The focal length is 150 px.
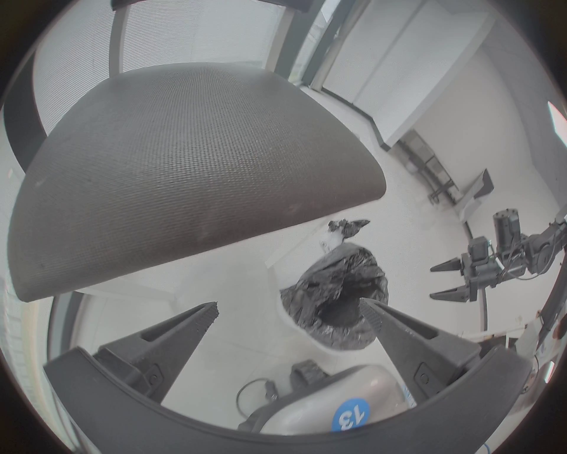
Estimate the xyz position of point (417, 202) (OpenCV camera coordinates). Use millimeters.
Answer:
(1448, -277, 1312)

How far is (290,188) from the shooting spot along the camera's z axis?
9.0cm

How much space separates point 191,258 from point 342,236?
53.8cm

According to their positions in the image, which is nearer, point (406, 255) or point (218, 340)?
point (218, 340)

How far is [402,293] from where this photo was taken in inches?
26.80

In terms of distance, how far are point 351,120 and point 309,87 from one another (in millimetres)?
961

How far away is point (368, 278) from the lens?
340 mm

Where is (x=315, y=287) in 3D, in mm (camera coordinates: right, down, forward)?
(60, 113, 278)

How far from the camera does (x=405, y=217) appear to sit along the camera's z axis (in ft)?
3.380

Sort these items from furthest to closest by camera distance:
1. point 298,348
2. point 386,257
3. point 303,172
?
point 386,257
point 298,348
point 303,172

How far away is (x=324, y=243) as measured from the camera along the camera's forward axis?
605mm

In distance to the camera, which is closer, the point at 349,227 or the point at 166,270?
the point at 166,270

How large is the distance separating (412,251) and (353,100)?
8.721 ft

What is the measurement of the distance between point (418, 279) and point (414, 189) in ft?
4.114

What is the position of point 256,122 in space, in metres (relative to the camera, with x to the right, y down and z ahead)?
(-0.022, -0.087, 0.110)

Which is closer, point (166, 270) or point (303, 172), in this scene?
point (303, 172)

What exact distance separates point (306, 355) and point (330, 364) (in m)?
0.114

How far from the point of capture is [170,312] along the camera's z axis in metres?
0.347

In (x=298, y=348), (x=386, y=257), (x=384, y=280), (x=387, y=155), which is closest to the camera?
(x=384, y=280)

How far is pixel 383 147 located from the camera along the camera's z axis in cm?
158.7

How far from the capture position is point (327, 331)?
231 millimetres

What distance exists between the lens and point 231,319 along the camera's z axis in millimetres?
402

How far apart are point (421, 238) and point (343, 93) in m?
2.592
